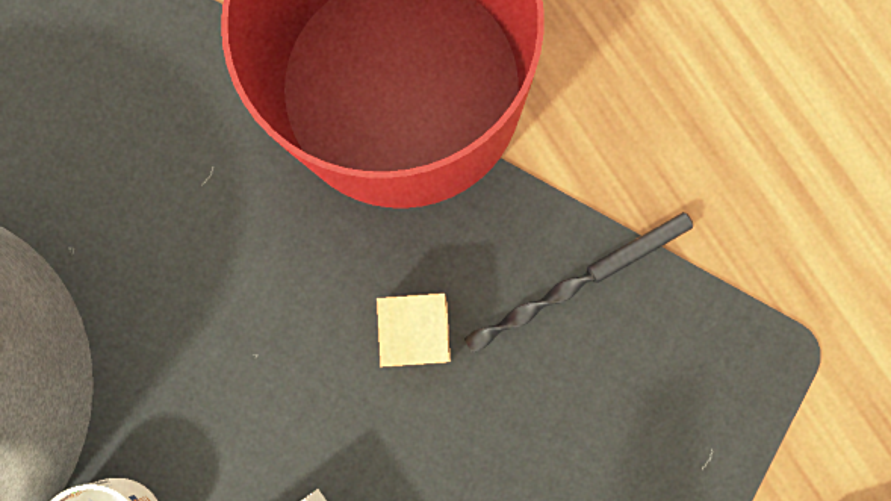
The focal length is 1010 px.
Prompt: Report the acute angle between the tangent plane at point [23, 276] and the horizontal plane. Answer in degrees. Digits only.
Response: 90

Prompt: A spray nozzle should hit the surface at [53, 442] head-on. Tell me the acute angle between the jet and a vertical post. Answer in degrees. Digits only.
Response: 90

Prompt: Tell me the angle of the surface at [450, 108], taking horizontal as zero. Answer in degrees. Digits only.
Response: 0

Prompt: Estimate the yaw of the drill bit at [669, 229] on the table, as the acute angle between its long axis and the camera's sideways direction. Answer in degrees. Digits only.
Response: 29

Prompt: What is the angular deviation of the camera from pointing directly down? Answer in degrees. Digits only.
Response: 6

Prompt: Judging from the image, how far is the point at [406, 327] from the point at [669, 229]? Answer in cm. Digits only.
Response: 9.8

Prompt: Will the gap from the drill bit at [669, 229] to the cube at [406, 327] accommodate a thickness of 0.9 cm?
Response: No

